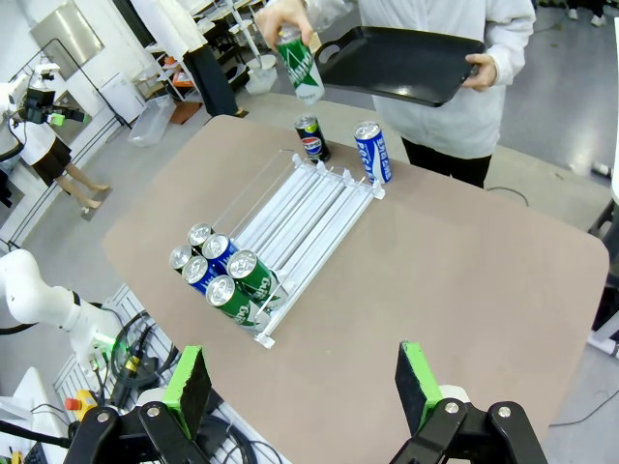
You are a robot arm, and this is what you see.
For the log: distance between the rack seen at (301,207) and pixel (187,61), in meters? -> 2.09 meters
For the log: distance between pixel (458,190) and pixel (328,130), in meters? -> 1.80 meters
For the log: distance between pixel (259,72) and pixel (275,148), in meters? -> 2.30 meters
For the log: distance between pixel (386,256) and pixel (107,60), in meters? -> 4.38 meters
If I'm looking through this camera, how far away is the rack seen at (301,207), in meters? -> 0.75 meters
